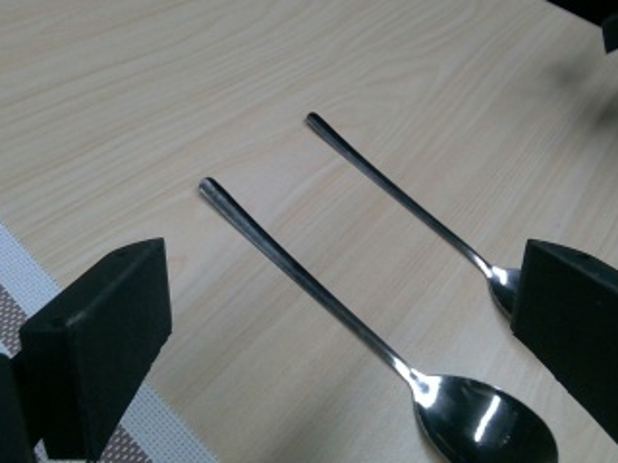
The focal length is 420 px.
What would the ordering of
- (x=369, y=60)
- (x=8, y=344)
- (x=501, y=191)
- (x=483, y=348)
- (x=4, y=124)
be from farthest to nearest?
(x=369, y=60) → (x=501, y=191) → (x=4, y=124) → (x=483, y=348) → (x=8, y=344)

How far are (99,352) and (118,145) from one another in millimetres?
173

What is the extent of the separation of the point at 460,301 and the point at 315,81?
0.169 m

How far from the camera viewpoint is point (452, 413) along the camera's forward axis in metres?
0.158

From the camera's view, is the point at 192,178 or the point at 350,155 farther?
the point at 350,155

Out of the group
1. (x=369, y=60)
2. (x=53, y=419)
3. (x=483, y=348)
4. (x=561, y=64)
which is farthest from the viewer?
(x=561, y=64)

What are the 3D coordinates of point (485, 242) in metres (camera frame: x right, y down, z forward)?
(0.093, 0.006, 0.222)

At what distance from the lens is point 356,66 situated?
0.973 feet

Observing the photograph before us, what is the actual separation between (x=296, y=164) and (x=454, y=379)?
132 mm

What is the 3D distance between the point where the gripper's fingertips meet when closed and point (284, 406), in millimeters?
74

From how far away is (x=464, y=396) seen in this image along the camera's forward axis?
16.2 centimetres

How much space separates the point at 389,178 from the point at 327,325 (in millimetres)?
98

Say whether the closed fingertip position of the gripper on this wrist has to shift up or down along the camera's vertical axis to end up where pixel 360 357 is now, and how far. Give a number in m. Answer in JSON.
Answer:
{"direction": "down", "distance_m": 0.045}

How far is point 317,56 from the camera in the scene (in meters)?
0.295

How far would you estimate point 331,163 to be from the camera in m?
0.236

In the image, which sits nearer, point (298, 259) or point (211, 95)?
point (298, 259)

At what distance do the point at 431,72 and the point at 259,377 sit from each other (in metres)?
0.255

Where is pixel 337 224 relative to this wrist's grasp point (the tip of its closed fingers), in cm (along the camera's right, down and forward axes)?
(0.5, -1.1, 9.7)

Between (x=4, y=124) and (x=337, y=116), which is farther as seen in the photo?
(x=337, y=116)

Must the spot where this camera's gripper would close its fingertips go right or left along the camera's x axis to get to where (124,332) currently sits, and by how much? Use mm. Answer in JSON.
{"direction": "left", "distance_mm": 42}

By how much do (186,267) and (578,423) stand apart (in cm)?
17.7

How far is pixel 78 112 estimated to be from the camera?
22.3cm

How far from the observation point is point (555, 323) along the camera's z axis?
84mm

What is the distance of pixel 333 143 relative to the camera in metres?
0.243

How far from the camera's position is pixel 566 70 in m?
0.349

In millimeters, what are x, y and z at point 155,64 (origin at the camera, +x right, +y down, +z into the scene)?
(-95, -104, 258)

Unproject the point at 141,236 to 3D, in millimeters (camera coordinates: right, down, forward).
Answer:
(-75, 2, 187)
